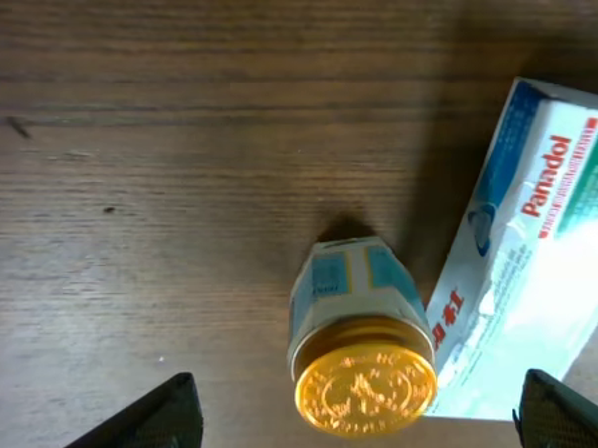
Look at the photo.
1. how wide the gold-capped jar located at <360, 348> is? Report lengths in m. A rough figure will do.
0.03 m
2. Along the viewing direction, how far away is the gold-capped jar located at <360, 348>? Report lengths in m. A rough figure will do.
It's roughly 0.10 m from the lens.
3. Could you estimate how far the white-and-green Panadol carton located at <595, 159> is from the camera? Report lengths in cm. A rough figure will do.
Roughly 11 cm.
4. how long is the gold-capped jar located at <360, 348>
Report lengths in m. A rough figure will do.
I'd say 0.06 m.
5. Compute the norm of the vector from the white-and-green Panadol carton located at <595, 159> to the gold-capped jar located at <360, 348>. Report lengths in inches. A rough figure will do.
3 in or so.
